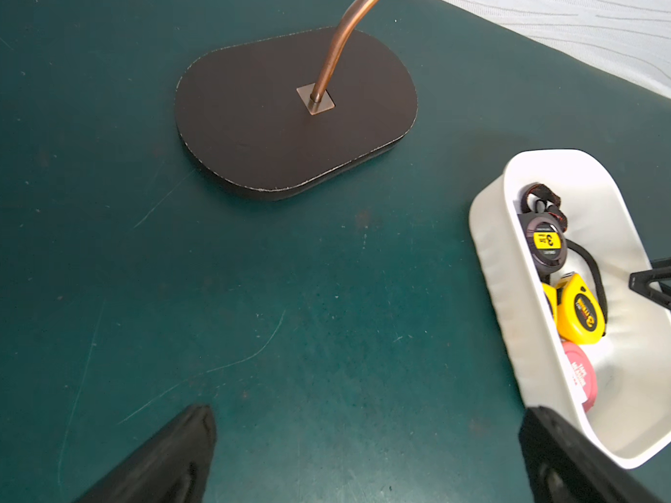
Input: what sideways move puts the gripper in line with the white storage box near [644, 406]? I need it in cm.
Output: Right by 24.7 cm
Input: Along the viewing direction, how far away is the white storage box? I need it in cm.
Output: Around 29.3 cm
